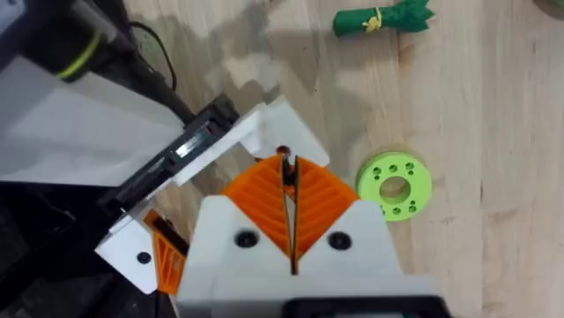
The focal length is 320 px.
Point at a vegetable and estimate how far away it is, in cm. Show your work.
Location: (382, 18)
Edge pixels: (333, 20), (434, 14)
Size in the image = sqrt((434 - 333)^2 + (20 - 14)^2) = 101 px
True size: about 10.1 cm
Distance from the camera = focal length * true size / size in the image = 320 * 10.1 / 101 = 32.0 cm
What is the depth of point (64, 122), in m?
0.129
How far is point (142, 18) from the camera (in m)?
0.355
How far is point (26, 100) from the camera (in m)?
0.109
